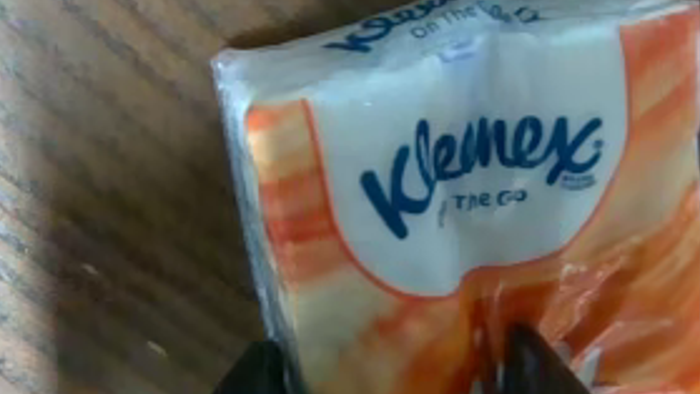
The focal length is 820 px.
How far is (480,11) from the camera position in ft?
0.29

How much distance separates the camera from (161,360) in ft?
0.34

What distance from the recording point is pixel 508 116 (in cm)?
8.1

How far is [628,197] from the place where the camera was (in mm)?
89

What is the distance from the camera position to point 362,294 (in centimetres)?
8.0

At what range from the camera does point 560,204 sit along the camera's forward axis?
0.09 metres

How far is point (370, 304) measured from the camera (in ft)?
0.26

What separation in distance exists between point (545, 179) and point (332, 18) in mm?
33

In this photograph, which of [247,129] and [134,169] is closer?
[247,129]

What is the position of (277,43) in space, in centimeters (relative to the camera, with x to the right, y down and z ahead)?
(-0.9, -1.8, 9.7)

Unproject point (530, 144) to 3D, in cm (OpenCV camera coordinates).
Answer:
(1.9, -0.6, 8.3)

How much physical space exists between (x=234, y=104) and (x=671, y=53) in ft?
0.15

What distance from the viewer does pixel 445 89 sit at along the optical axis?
0.08 meters

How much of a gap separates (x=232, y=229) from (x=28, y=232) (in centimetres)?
2.3

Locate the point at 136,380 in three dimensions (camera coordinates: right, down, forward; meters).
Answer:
(-0.026, 0.022, 0.105)

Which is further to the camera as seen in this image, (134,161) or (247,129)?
(134,161)

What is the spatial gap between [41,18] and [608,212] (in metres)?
0.07

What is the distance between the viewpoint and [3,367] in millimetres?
99

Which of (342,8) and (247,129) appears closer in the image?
(247,129)

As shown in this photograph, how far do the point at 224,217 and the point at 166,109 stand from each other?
0.01 metres
